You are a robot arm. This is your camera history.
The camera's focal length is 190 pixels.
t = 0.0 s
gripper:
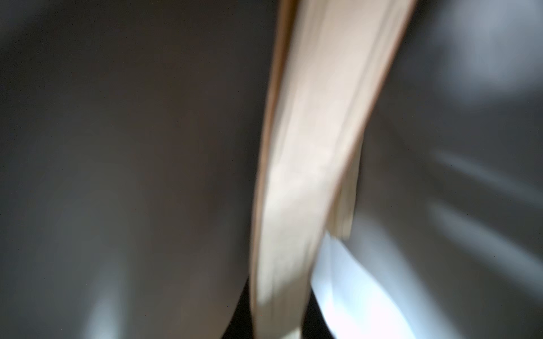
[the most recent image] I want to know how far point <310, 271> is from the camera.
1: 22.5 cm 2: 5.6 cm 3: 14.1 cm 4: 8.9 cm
4
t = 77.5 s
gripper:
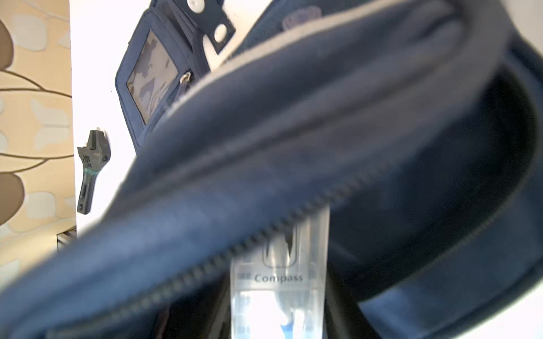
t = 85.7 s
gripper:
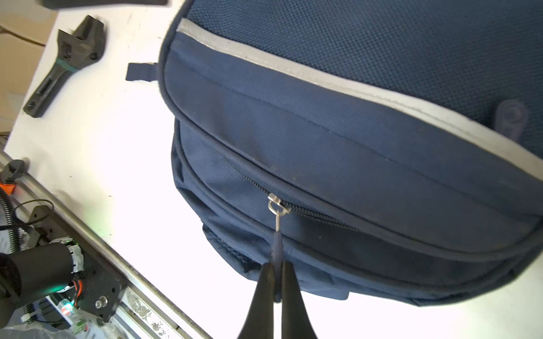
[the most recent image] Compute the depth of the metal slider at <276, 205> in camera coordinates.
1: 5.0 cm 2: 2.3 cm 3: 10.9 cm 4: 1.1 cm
3
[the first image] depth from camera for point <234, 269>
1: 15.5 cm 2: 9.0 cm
1
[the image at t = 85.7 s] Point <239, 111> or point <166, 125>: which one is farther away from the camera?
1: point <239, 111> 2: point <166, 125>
2
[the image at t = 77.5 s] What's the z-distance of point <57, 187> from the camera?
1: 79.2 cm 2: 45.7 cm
2
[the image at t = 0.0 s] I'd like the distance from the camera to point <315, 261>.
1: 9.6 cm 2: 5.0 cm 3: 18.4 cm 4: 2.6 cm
1
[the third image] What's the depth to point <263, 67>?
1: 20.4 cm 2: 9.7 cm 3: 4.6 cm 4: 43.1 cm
2
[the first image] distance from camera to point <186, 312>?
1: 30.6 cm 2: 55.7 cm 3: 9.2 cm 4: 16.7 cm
4
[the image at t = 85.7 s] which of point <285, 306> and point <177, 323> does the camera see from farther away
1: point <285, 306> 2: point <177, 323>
2
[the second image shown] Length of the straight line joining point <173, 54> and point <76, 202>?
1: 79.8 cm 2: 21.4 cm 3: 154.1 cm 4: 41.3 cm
4
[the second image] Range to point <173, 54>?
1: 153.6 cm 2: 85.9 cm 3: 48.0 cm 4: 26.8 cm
4
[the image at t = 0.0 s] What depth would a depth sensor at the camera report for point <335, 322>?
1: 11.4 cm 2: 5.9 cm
2
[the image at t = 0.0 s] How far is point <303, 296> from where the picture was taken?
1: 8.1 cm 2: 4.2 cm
1
